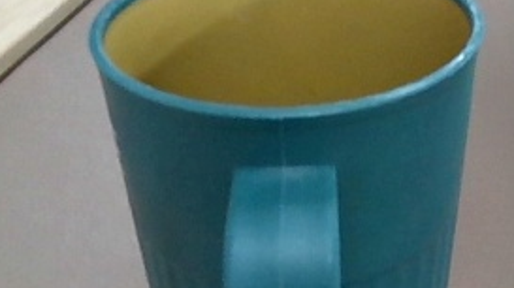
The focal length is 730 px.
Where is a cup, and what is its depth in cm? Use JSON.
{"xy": [290, 91], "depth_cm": 19.0}
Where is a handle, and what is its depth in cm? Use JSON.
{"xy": [283, 219], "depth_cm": 11.1}
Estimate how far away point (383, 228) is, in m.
0.134
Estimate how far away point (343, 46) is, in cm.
18.5
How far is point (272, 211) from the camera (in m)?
0.112
